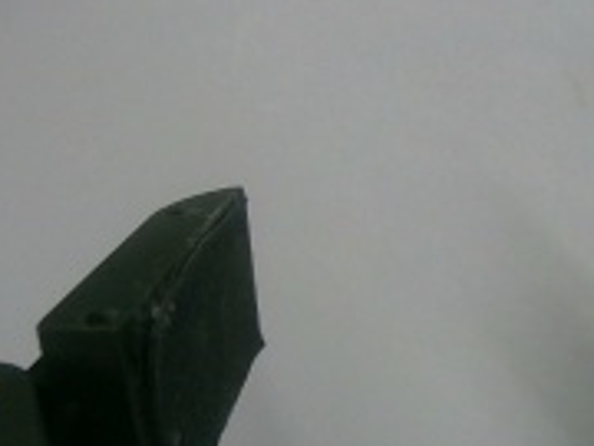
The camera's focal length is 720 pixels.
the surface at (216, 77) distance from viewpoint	9.6 in.
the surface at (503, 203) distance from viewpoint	6.8 in.
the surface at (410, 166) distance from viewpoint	7.5 in.
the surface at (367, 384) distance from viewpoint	6.4 in.
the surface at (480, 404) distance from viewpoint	5.8 in.
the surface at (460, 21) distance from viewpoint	8.4 in.
